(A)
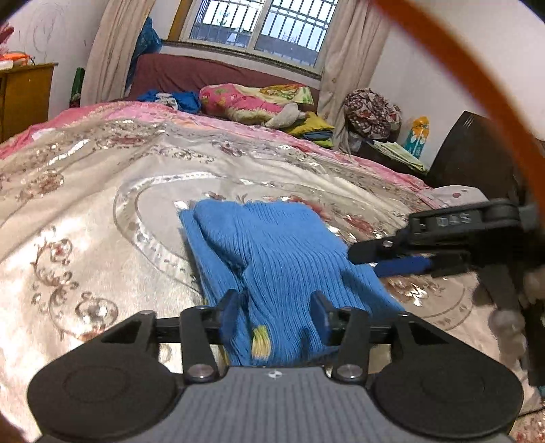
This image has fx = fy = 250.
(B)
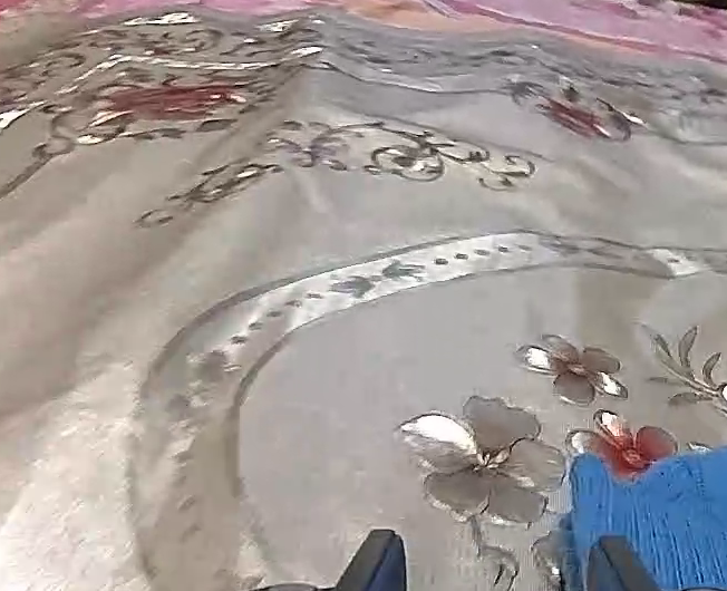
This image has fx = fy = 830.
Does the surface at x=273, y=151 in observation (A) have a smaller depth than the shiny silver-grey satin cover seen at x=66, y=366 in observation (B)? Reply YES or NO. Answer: NO.
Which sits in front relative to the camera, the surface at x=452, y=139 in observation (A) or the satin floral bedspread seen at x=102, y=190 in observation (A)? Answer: satin floral bedspread seen at x=102, y=190 in observation (A)
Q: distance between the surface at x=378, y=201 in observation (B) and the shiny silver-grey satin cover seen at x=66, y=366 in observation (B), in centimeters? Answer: 17.3
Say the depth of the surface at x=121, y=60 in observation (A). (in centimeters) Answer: 137.8
